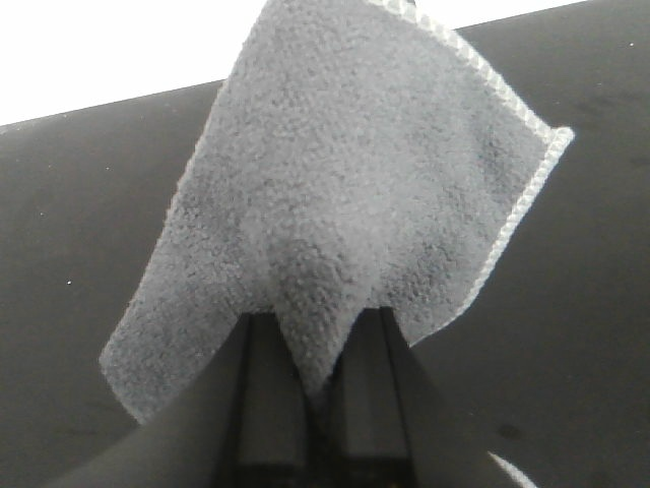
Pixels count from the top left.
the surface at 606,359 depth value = 15.7 inches.
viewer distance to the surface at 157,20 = 24.3 inches.
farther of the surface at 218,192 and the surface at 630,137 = The surface at 630,137.
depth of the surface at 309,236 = 4.2 inches.
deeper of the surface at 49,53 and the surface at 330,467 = The surface at 49,53.
